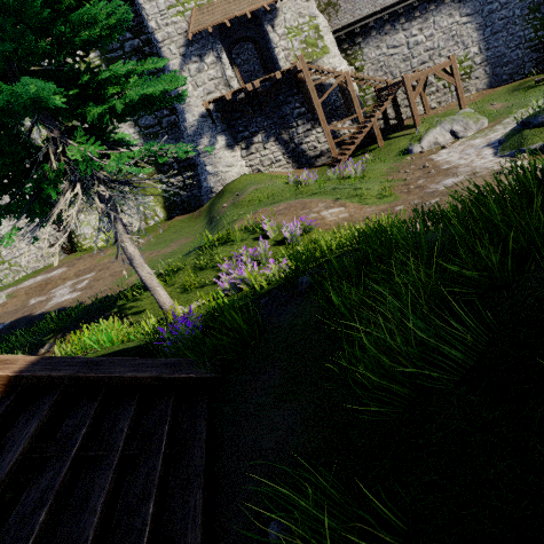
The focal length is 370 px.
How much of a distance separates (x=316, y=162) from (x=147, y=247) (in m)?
11.9

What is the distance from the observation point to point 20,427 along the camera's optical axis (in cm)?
380

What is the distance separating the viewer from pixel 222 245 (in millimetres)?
11879

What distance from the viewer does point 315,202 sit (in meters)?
13.1

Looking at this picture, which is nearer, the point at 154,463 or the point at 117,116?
the point at 154,463

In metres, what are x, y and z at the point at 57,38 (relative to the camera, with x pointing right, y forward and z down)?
(-3.72, 6.30, -4.10)

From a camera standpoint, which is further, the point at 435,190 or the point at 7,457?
the point at 435,190

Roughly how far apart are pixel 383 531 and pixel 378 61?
93.6 feet

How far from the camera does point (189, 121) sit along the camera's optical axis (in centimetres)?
2219

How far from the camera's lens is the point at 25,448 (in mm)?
3486

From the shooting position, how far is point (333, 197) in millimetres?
13195

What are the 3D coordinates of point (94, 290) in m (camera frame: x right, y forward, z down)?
(-7.84, 16.85, 0.72)

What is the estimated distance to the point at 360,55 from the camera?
79.5 feet

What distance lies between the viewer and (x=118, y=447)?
3632 mm

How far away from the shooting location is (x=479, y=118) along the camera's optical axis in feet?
53.9

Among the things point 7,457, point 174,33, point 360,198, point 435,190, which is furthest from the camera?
point 174,33

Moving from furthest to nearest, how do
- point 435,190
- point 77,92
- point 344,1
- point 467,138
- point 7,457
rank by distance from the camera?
point 344,1
point 467,138
point 435,190
point 77,92
point 7,457

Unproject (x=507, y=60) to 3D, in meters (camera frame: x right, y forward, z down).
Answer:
(16.24, 23.29, -14.61)

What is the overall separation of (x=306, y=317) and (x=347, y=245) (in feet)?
9.40

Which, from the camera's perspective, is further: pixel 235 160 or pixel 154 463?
pixel 235 160

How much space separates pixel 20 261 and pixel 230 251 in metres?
22.5

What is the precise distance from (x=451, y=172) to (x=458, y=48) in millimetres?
17313

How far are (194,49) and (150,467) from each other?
23.4 m
